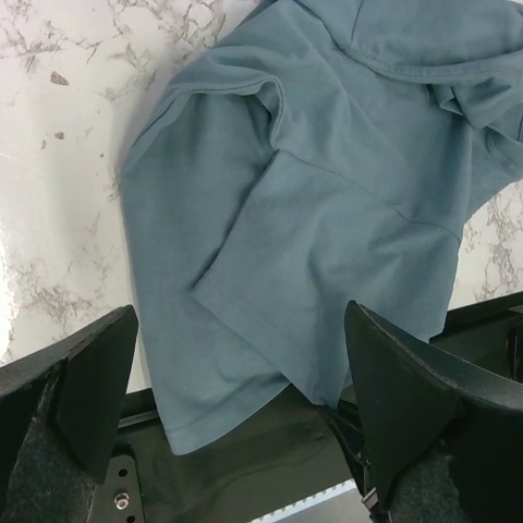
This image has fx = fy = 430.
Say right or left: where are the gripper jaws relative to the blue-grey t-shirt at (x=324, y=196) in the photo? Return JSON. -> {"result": "left"}
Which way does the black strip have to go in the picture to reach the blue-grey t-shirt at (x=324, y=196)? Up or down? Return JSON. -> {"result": "up"}
